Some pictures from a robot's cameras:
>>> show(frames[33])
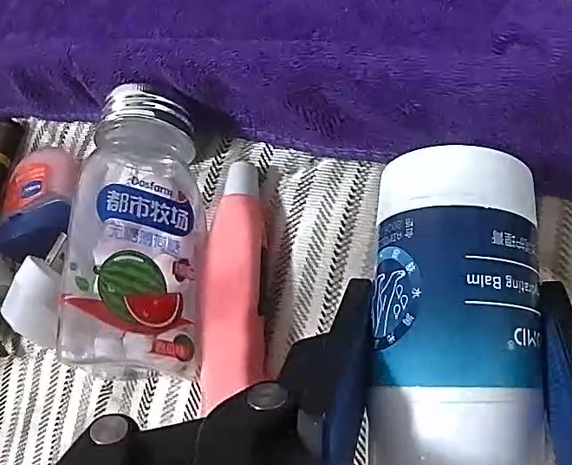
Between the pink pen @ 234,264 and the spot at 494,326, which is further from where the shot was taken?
Looks like the pink pen @ 234,264.
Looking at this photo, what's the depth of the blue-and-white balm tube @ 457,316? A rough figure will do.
0.09 m from the camera.
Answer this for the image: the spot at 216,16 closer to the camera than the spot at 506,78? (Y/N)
N
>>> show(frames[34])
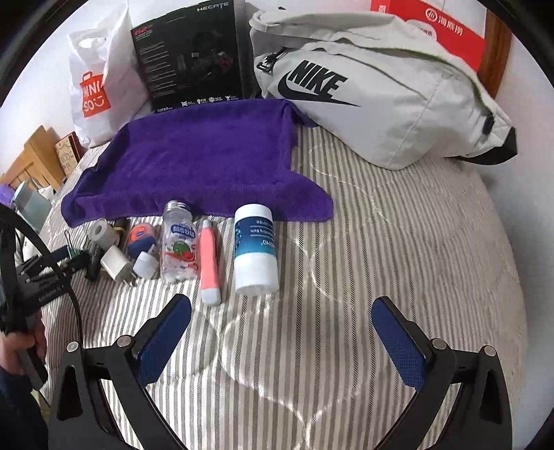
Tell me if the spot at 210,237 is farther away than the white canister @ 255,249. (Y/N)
Y
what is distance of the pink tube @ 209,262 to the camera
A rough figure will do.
Looks like 0.18 m.
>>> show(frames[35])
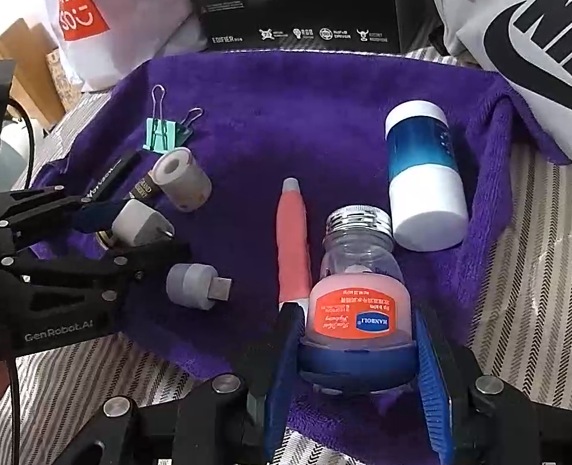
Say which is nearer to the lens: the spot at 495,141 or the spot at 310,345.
It looks like the spot at 310,345 is nearer.
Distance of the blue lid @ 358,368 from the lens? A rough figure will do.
0.10 m.
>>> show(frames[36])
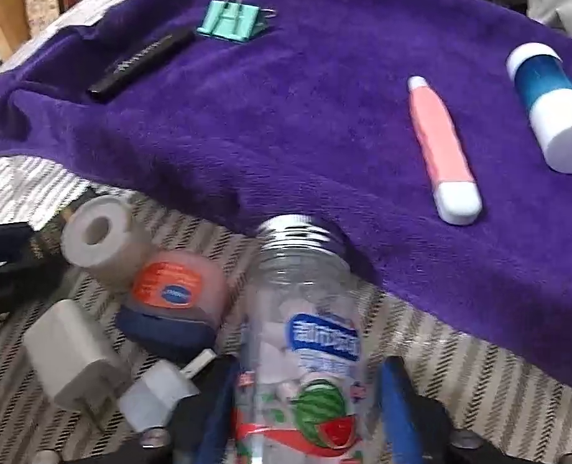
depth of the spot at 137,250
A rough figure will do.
I'd estimate 0.12 m.
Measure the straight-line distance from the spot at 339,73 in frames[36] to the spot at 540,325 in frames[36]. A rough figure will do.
About 0.16 m.
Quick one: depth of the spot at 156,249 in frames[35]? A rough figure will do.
It's 0.19 m away.
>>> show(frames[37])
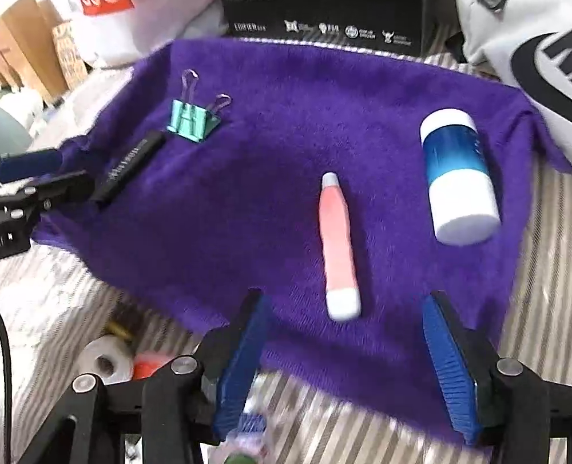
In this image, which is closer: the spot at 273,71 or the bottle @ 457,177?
It's the bottle @ 457,177.
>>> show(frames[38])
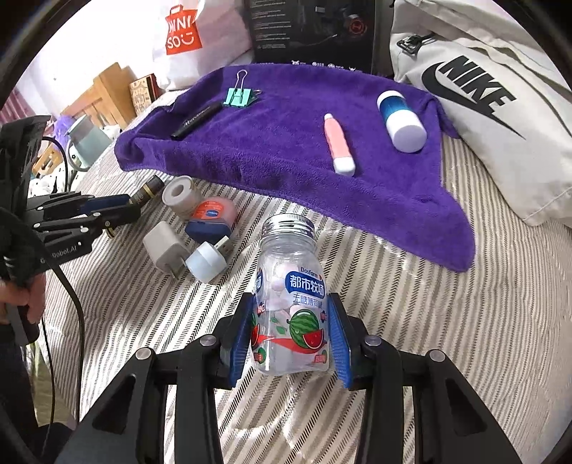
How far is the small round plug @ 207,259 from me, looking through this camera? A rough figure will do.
0.14 m from the camera.
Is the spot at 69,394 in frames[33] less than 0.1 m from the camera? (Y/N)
N
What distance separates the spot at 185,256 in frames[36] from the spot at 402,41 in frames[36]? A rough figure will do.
I get 0.19 m.
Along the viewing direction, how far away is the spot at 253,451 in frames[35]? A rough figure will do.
Roughly 0.07 m.
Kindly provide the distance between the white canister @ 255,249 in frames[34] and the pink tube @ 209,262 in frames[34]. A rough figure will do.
Straight line: 0.05 m.
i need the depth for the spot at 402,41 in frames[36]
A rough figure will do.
It's 0.22 m away.
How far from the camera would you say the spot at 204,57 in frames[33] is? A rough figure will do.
Around 0.14 m.
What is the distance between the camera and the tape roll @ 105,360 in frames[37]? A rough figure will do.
About 0.17 m.
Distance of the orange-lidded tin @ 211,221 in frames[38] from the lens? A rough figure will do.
I'd estimate 0.15 m.
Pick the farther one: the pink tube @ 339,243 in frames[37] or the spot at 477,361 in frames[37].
I'd go with the pink tube @ 339,243 in frames[37].
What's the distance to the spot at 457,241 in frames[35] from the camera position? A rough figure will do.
Around 0.16 m.
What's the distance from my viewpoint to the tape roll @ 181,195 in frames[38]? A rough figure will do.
Close to 0.15 m.
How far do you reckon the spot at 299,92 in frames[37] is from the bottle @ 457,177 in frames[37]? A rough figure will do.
About 0.15 m apart.
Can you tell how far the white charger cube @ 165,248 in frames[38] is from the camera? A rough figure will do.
0.14 m or so.
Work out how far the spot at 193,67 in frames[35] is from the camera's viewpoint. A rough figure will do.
Approximately 0.30 m.
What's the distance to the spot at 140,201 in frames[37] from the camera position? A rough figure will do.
0.25 m or so.
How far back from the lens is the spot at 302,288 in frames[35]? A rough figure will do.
Around 0.17 m.
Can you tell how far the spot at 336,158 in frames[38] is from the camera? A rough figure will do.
Estimated at 0.17 m.
